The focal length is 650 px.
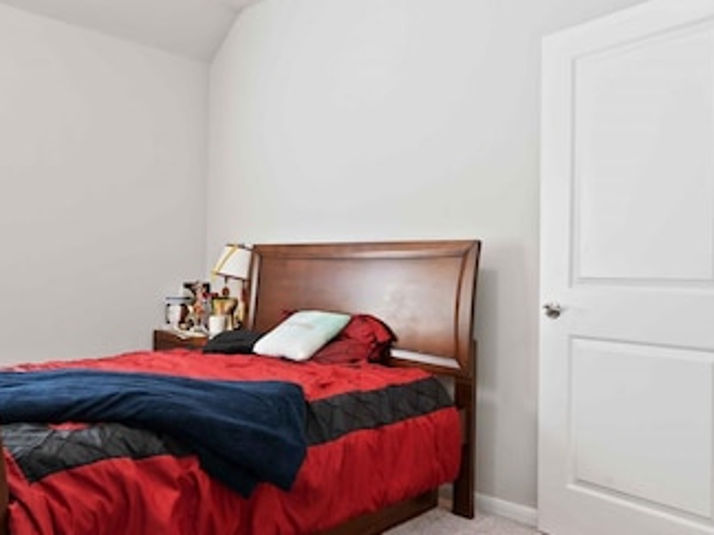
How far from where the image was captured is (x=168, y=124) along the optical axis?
4.22 metres

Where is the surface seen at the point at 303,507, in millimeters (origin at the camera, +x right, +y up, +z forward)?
(-180, -762, 2059)

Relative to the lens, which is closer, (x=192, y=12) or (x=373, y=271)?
(x=373, y=271)

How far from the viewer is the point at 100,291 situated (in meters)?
3.85

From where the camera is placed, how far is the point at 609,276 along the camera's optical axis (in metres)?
2.57

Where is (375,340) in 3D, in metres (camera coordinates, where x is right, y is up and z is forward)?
(0.07, -0.35, 3.13)

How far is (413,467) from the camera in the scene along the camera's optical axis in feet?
8.46

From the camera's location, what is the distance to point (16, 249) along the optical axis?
3440mm

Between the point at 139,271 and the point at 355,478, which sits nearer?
the point at 355,478

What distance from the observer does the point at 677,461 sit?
7.83 ft

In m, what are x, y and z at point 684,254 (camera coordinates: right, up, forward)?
(1.10, 0.05, 2.38)

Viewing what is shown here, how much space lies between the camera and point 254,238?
413 cm

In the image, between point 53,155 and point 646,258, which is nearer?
point 646,258

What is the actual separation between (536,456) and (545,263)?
838 mm

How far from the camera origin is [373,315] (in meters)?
3.25

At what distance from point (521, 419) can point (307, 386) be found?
3.42 feet

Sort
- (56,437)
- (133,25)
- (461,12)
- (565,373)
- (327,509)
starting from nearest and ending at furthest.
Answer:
(56,437)
(327,509)
(565,373)
(461,12)
(133,25)

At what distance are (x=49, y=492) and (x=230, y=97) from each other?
11.0 ft

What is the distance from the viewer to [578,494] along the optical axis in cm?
265

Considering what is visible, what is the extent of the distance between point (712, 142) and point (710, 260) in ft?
1.30

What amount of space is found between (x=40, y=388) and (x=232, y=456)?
0.66 m

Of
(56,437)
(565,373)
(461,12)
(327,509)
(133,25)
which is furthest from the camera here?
(133,25)

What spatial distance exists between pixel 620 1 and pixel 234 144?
2.43 m
